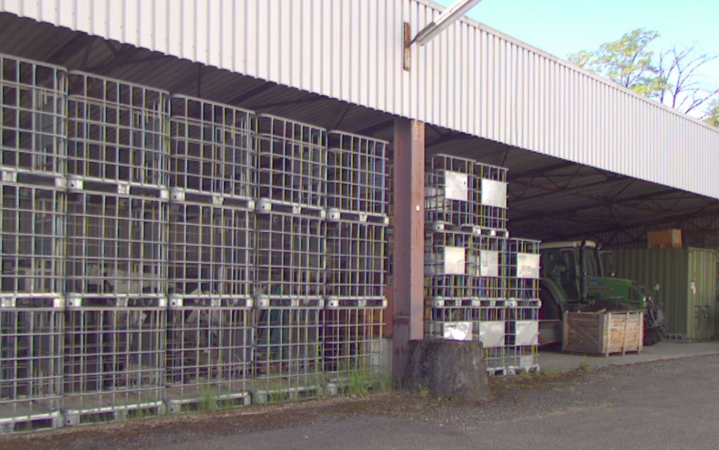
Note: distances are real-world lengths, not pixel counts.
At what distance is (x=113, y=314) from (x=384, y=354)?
14.2 ft

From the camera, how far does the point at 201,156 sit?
923 cm

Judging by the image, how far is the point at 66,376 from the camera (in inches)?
319

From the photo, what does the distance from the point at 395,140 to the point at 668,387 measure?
558 cm

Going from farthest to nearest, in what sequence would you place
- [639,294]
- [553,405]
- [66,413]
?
[639,294]
[553,405]
[66,413]

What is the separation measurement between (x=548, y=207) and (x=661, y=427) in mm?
23539

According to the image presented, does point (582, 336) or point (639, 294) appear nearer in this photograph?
point (582, 336)

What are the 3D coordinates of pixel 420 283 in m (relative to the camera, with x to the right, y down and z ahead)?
(0.88, 0.84, 11.01)

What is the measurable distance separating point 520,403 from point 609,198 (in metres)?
21.1

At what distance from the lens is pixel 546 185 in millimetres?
25635

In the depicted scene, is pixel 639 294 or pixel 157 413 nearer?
pixel 157 413

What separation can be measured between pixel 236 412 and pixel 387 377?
2.76 metres

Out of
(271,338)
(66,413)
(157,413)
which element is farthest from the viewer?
(271,338)

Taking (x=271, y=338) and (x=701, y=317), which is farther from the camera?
(x=701, y=317)

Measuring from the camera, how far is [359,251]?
36.0 ft

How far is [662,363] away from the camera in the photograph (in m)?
15.7

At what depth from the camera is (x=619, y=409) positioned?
941 centimetres

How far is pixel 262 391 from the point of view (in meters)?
8.62

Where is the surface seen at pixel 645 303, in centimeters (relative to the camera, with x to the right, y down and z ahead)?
(767, 208, 2089)

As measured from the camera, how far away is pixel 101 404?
23.4 ft

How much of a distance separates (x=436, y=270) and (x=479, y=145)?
821 centimetres

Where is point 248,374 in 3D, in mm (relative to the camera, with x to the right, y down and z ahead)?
(-1371, 1772, 8801)

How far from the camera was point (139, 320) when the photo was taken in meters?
8.64
